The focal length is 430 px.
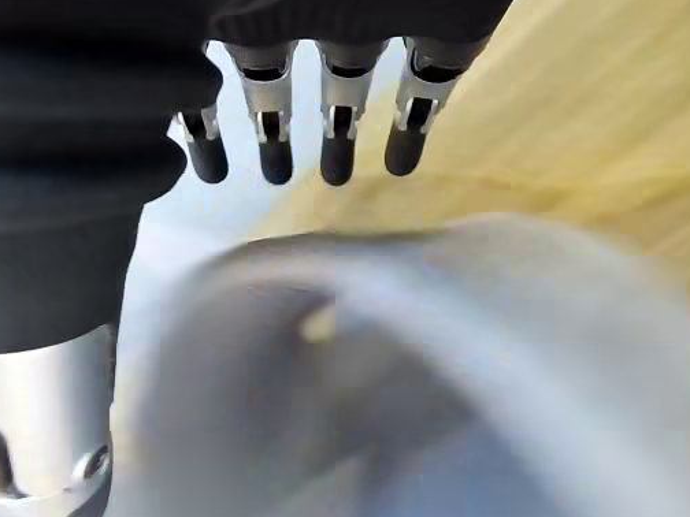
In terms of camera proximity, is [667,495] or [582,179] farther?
[582,179]

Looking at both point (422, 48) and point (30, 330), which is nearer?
point (30, 330)

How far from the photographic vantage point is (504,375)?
0.460 feet

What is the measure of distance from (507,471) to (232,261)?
4.95 inches

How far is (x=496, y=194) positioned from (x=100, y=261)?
0.160 m

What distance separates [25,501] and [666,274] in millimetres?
204

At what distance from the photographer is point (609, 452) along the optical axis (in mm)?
130

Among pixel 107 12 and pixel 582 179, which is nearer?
pixel 107 12

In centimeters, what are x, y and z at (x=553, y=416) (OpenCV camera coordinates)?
(6.2, 4.7, 13.5)

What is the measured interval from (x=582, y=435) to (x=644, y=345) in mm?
35

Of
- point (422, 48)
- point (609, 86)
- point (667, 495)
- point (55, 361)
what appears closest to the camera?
point (55, 361)

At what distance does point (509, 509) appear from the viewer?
14.5 cm

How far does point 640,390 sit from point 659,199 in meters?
0.075

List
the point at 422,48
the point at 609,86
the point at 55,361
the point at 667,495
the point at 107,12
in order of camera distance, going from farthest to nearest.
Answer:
1. the point at 609,86
2. the point at 667,495
3. the point at 422,48
4. the point at 55,361
5. the point at 107,12

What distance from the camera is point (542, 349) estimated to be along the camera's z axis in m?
0.142

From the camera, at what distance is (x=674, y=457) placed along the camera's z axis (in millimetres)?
126

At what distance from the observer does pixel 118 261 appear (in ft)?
0.226

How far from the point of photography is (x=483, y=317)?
14.6cm

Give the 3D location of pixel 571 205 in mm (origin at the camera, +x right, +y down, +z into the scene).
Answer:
(89, -21, 178)

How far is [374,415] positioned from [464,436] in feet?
0.110

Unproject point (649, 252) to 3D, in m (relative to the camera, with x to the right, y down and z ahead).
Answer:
(0.114, -0.002, 0.171)

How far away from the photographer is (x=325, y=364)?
17.9cm

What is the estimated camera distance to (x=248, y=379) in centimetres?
17.2
